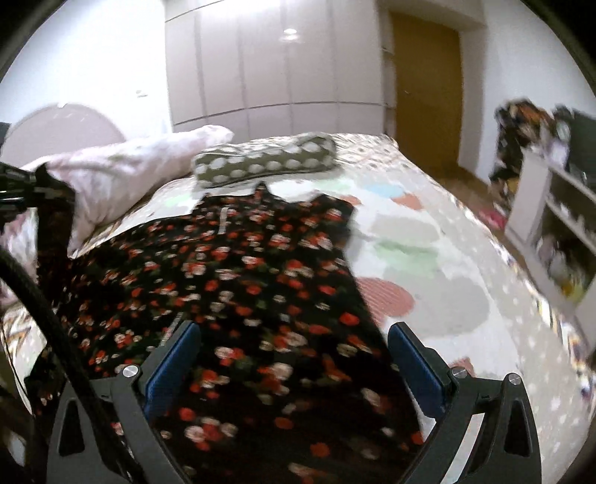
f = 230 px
Say whether pixel (413, 129) sits closer to the lens than pixel (183, 205) does. Reply YES or NO.
NO.
Please report the distance between the lens and the pink blanket at (123, 174). [m] No need to be exact. Use a full sentence.
From the viewpoint of this photo, the pink blanket at (123, 174) is 0.50 m away.
Please estimate how far pixel (323, 281) lies from the brown wooden door at (424, 93). [m] No need to be exact. Use a full sentence.
distance from pixel (323, 281) to the brown wooden door at (424, 93) is roughly 3.04 m
Find the distance between the floral garment at (261, 279) and the camera. [m] No need to be exact. Use a full sentence.
The range from the camera to the floral garment at (261, 279) is 0.25 m.
